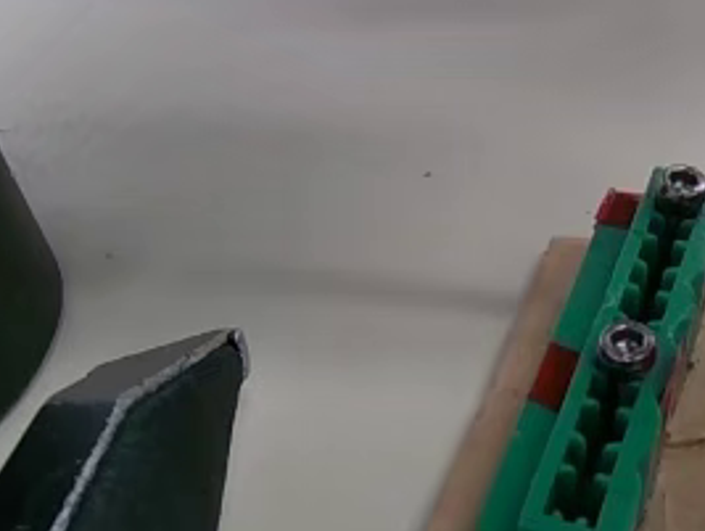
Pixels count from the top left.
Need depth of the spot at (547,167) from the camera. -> Maybe 123mm.
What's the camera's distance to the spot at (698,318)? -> Close to 93mm.
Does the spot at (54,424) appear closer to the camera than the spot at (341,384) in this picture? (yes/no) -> Yes.
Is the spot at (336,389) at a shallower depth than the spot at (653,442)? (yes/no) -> No.
